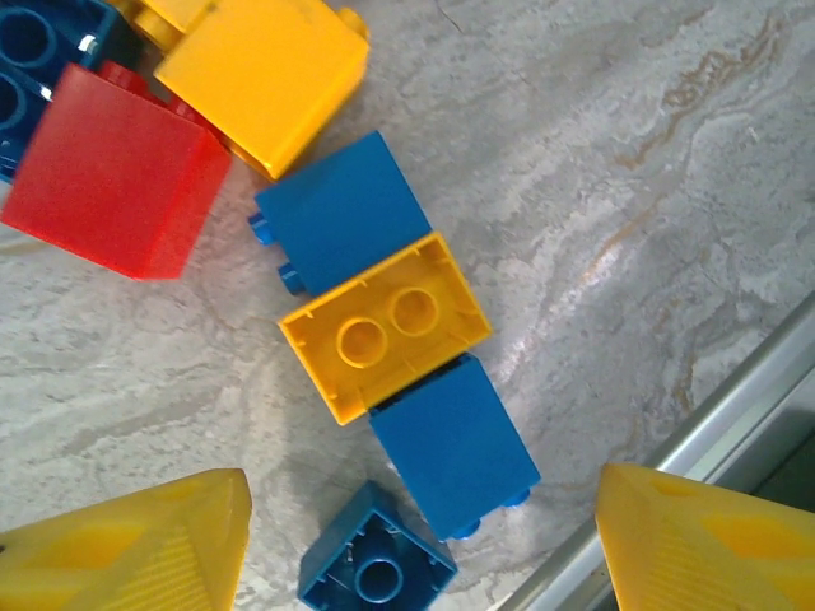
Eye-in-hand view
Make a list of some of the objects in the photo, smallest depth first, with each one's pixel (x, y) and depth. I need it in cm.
1. red toy brick: [120, 180]; 11.0 cm
2. yellow toy brick: [268, 74]; 11.4 cm
3. blue toy brick: [38, 38]; 12.0 cm
4. blue toy brick: [450, 437]; 12.7 cm
5. yellow toy brick: [366, 340]; 13.3 cm
6. blue toy brick: [341, 215]; 13.4 cm
7. blue toy brick: [376, 553]; 13.7 cm

